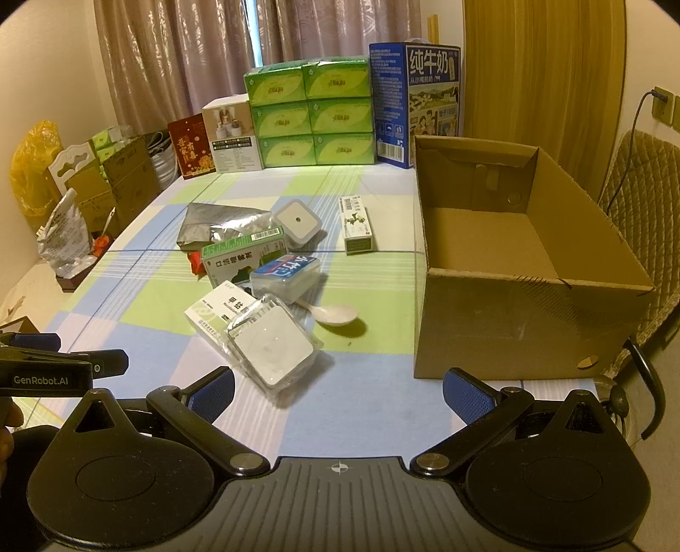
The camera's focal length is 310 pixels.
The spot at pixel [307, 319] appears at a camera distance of 35 cm.
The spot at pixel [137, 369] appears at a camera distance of 31 cm.
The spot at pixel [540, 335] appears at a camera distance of 22 cm.
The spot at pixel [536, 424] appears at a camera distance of 7 cm.
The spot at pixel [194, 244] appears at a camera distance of 46 cm.
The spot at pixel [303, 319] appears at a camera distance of 35 cm.
